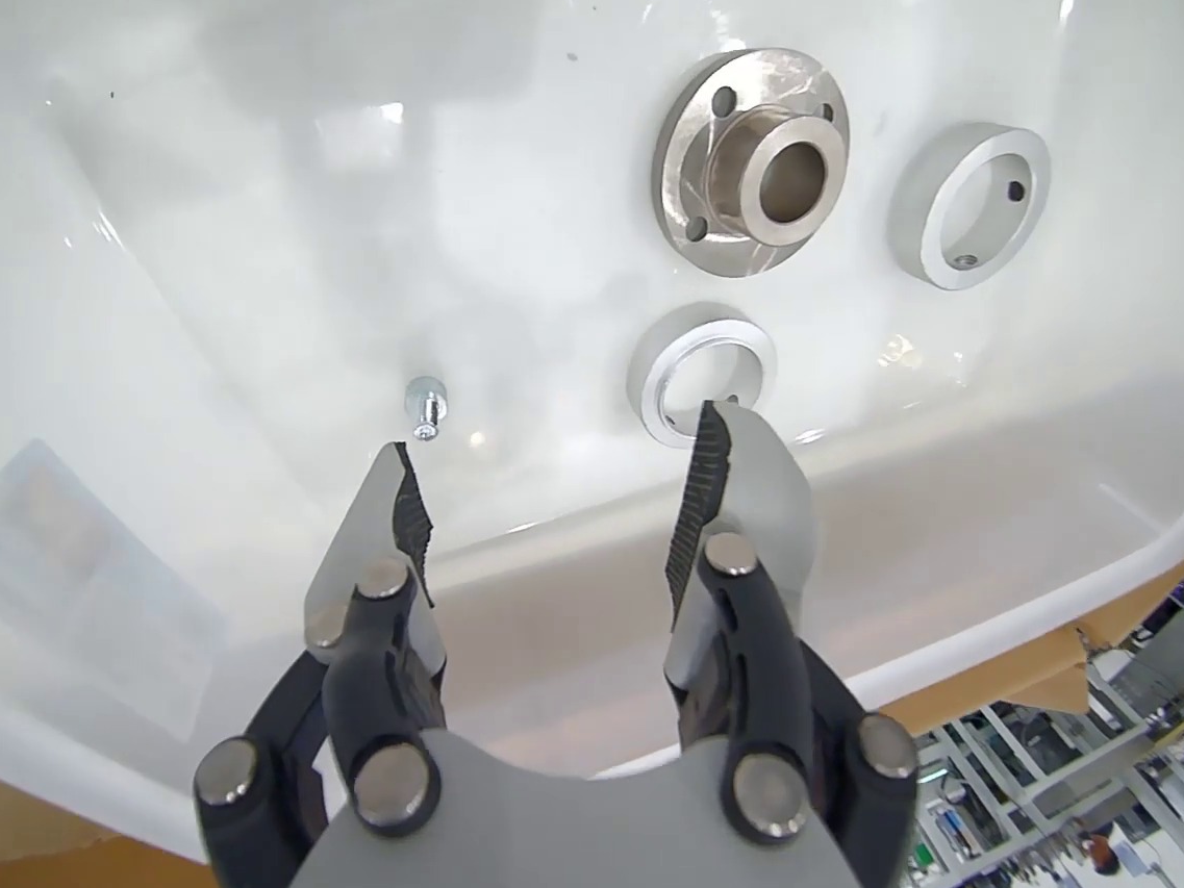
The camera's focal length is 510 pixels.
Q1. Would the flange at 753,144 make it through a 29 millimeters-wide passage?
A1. no

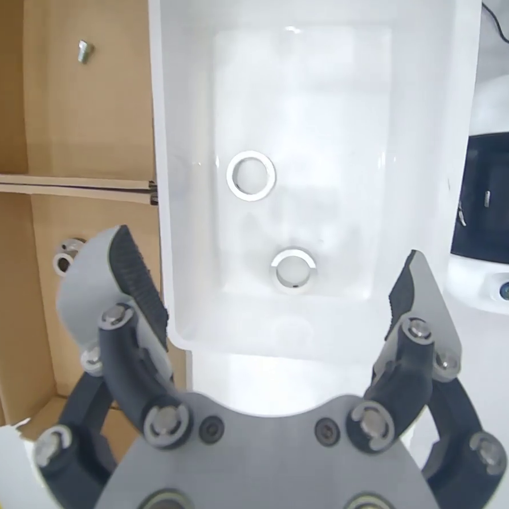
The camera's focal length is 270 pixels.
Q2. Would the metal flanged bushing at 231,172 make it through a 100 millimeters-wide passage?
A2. yes

